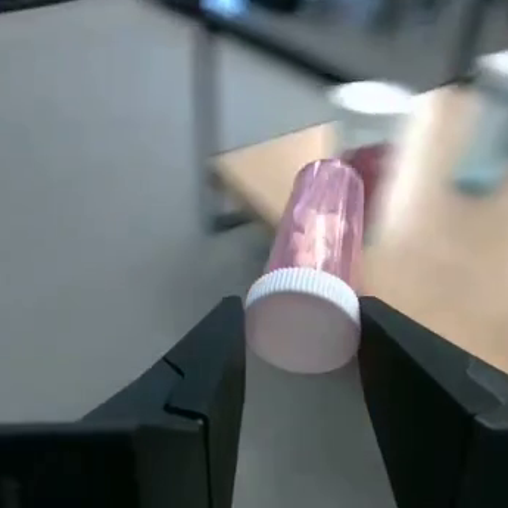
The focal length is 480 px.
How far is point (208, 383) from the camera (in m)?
0.068
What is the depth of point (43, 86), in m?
0.414
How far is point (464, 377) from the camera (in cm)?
7.0
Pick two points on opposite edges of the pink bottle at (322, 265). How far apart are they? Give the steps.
Real size ≈ 2.3 cm
Endpoints: (267, 263), (358, 267)
Size in the image = √((358 - 267)² + (267 - 263)²) = 91 px
